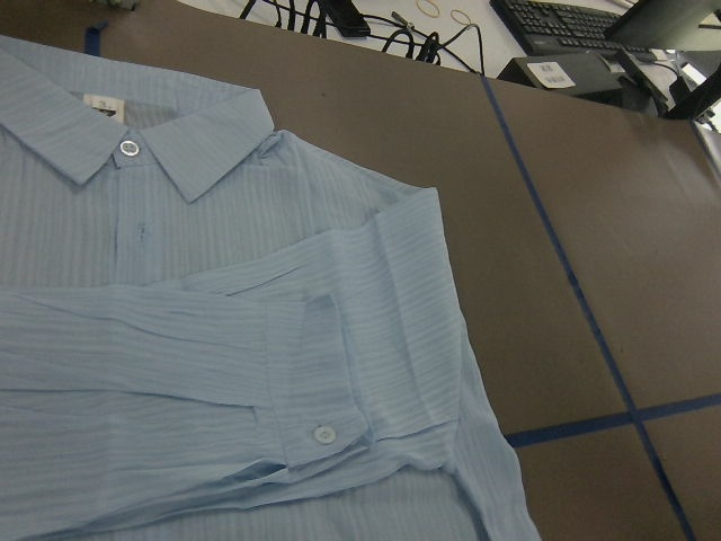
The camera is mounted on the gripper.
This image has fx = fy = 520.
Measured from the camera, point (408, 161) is 48 centimeters away.
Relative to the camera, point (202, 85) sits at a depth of 41 centimeters.
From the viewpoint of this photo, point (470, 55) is 83 centimeters away.
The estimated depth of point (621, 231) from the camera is 57 centimeters.
